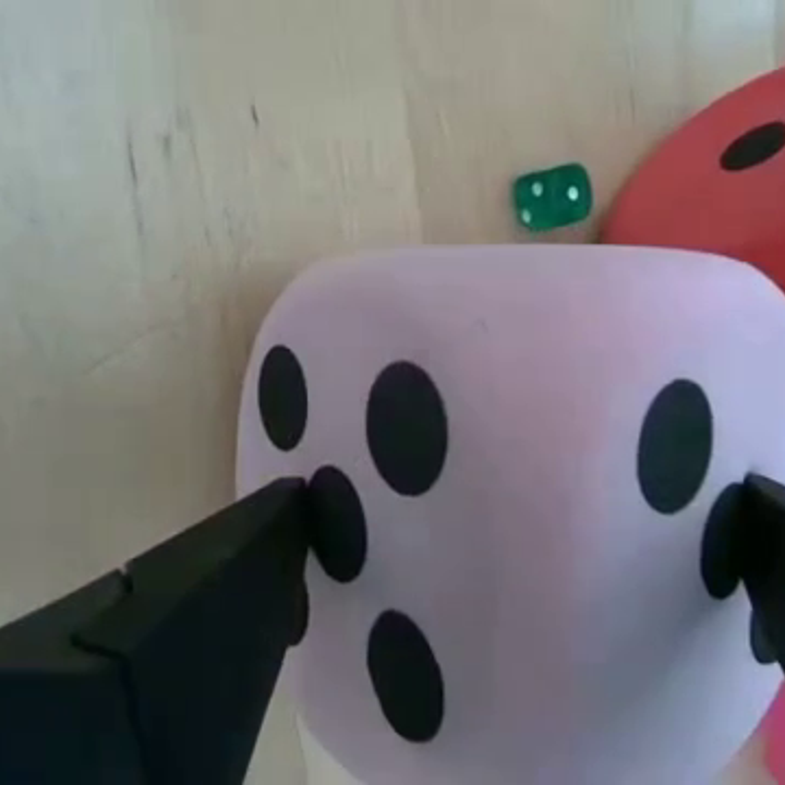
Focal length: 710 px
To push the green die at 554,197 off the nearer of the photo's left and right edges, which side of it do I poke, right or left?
left
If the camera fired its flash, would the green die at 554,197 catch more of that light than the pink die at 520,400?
no
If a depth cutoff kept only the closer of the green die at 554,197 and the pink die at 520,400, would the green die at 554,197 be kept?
no
